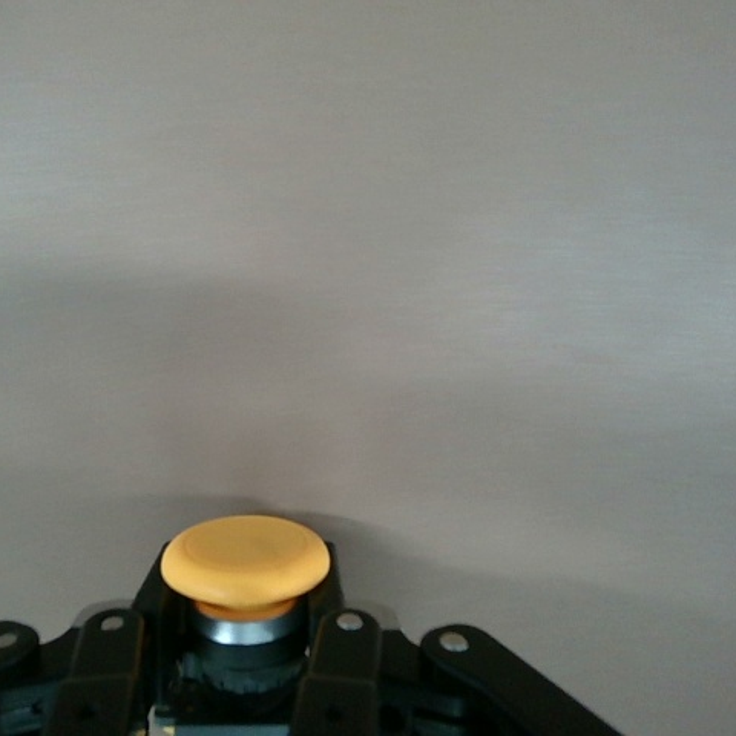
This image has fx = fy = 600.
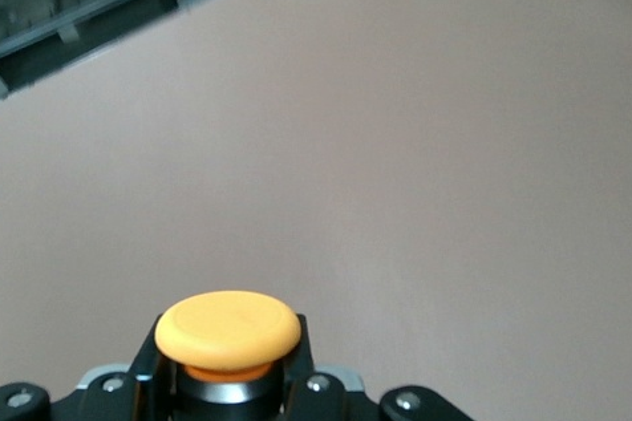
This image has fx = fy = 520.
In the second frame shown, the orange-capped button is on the left.
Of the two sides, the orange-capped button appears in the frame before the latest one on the left.
